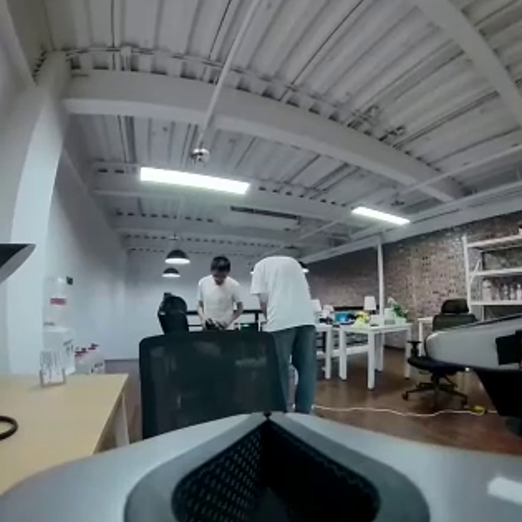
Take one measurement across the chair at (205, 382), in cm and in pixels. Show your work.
True size ≈ 46.7 cm
Opposite edges: (141, 386), (279, 378)
Apparent size = sqrt((279 - 141)^2 + (386 - 378)^2) = 138 px
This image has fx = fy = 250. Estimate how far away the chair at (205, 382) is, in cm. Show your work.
Depth = focal length * true size / apparent size = 250 * 46.7 / 138 = 84.6 cm
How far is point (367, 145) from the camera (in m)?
2.442
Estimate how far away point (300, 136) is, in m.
2.116
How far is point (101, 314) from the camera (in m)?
3.942
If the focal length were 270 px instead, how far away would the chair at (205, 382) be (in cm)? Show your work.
Depth = focal length * true size / apparent size = 270 * 46.7 / 138 = 91.4 cm
